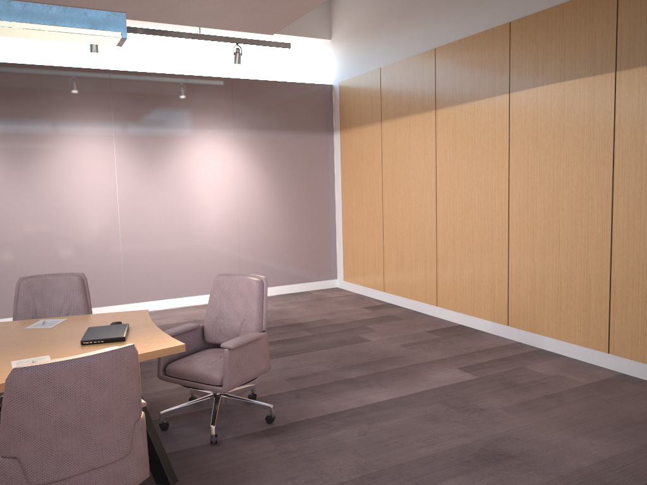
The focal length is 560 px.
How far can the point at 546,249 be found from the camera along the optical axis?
5.06 meters

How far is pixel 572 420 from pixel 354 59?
560 cm

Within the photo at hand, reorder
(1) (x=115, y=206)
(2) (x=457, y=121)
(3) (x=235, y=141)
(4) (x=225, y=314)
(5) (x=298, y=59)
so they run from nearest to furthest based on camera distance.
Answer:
1. (4) (x=225, y=314)
2. (2) (x=457, y=121)
3. (1) (x=115, y=206)
4. (3) (x=235, y=141)
5. (5) (x=298, y=59)

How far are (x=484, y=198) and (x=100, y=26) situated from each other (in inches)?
156

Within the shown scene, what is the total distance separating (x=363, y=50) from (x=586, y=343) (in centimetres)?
469

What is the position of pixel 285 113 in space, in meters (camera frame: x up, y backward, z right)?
(1.83, -7.97, -0.53)

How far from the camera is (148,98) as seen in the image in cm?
708

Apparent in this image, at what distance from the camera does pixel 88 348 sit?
9.63 feet

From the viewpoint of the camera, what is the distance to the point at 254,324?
12.3 ft

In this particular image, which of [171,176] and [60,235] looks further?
[171,176]

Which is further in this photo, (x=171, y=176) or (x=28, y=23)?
(x=171, y=176)

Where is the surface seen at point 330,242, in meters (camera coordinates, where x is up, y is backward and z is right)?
(0.00, -8.48, 0.11)

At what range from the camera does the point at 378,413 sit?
3.84 meters

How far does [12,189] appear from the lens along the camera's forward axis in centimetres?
645

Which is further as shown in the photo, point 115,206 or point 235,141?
point 235,141

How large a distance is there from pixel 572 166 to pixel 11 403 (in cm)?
442

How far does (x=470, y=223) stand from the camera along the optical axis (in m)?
5.91

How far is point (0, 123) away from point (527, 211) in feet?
18.9

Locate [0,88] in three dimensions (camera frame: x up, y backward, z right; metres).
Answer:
(1.74, -6.32, -3.65)

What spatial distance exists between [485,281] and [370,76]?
321cm

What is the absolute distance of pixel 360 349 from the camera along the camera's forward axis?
5.33 metres

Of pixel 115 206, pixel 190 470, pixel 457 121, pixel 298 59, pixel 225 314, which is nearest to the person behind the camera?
pixel 190 470

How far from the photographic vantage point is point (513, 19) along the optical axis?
5209 millimetres
